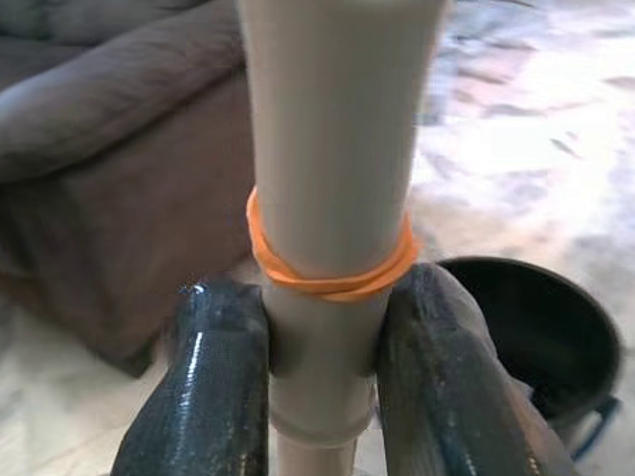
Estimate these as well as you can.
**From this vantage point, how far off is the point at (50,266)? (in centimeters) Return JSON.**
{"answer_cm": 91}

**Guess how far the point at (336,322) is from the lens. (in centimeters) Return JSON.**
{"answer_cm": 8}

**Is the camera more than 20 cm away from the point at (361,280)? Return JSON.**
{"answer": false}

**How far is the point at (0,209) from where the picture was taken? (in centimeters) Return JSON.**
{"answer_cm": 88}

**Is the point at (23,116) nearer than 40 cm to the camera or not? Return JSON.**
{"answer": false}

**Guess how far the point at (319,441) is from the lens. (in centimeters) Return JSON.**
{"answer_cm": 11}

